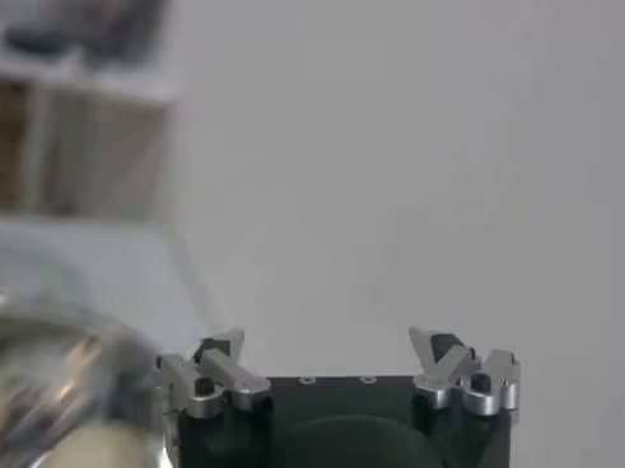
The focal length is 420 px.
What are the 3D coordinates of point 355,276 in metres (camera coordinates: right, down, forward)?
(0.049, 0.049, 0.480)

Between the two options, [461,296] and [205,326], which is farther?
[205,326]

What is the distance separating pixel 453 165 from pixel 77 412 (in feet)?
1.291

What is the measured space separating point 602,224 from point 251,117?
0.501 meters

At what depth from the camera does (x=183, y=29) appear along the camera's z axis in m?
0.862

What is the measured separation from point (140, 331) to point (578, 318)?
0.581 meters

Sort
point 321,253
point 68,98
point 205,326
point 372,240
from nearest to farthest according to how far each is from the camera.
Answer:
1. point 372,240
2. point 321,253
3. point 205,326
4. point 68,98

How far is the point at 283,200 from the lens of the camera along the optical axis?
588 mm

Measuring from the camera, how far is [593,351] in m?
0.303

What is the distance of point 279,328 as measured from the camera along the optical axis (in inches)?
22.63

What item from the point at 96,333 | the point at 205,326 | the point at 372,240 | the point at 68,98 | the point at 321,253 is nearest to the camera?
the point at 96,333

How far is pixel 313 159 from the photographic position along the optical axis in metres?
0.546

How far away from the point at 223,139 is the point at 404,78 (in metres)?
0.374

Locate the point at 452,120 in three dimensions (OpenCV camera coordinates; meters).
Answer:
(0.130, -0.106, 0.393)

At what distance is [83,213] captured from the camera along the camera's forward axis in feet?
4.380

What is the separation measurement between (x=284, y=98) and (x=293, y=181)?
124 mm

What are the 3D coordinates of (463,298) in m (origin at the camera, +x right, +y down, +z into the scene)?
(0.136, 0.058, 0.378)

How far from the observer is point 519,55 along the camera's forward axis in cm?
34.7

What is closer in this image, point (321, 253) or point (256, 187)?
point (321, 253)

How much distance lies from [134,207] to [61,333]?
0.699 metres

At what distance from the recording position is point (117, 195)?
3.598 feet

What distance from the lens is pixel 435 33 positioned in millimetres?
407

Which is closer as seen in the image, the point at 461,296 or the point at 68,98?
the point at 461,296
